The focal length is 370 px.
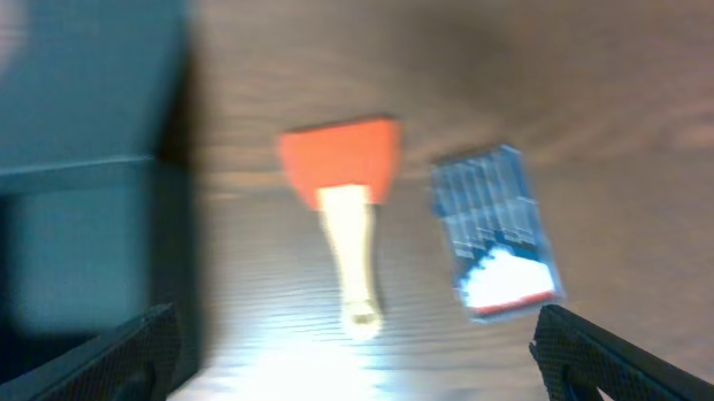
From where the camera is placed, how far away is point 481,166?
31.3 centimetres

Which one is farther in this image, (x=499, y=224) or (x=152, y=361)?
(x=499, y=224)

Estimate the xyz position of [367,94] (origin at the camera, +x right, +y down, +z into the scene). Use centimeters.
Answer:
(0.9, -9.4, 33.3)

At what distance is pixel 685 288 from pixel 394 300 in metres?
0.226

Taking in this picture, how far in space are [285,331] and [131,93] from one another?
241 mm

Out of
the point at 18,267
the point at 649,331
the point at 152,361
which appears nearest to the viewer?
the point at 152,361

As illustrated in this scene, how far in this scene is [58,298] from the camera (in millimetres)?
358

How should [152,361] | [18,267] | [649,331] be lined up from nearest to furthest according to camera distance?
[152,361], [649,331], [18,267]

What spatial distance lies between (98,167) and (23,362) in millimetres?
233

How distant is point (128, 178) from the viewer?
0.355m

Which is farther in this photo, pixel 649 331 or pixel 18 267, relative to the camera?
pixel 18 267

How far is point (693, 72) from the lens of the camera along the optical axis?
29.9cm

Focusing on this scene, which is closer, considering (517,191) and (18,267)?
(517,191)

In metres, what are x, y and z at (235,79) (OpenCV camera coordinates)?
(-0.115, -0.114, 0.349)

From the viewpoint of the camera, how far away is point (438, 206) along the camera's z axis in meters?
0.319

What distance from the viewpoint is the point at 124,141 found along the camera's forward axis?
0.912 ft

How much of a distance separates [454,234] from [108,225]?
1.064 ft

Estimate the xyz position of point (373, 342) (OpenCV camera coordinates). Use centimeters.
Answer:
(1.4, 12.2, 31.9)

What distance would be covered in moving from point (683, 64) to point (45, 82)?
0.552 metres

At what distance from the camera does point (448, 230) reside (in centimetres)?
31.6

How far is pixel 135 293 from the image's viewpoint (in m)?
0.348

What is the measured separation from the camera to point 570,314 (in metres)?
0.085

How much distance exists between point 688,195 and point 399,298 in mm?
243
